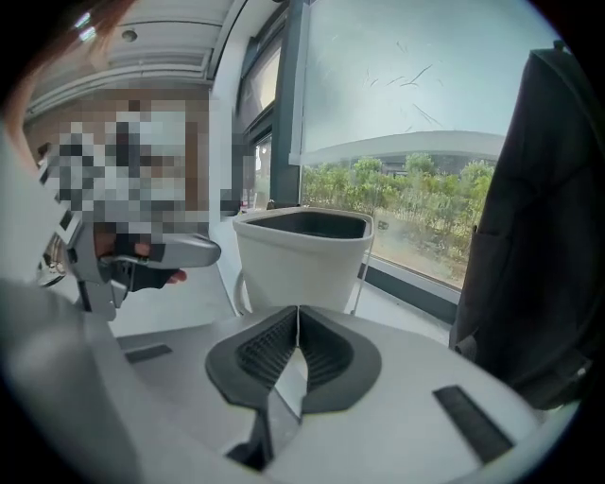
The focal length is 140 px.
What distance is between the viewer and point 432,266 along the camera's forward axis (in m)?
0.292

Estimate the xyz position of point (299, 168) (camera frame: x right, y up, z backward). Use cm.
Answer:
(-1.0, 32.1, -62.3)

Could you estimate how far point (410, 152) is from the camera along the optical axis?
0.281 meters

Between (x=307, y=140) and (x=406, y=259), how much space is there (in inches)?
23.36

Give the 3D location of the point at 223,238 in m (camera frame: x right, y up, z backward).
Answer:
(-0.417, -0.003, -0.712)

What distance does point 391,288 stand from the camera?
0.307 m

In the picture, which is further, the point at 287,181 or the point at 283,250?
the point at 287,181

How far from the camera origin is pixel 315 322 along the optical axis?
0.083 m

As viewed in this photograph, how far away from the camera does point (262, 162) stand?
1.009 m

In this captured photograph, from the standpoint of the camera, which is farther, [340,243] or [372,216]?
[372,216]

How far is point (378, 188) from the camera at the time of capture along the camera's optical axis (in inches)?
15.24

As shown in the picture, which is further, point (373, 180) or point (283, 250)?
point (373, 180)

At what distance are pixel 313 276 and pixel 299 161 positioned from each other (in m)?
0.617

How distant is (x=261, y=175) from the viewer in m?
1.057

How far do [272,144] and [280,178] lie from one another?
166mm

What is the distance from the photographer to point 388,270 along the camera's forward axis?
0.329 meters

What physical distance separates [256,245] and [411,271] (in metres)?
0.403

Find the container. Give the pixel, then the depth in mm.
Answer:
(300, 255), 126 mm
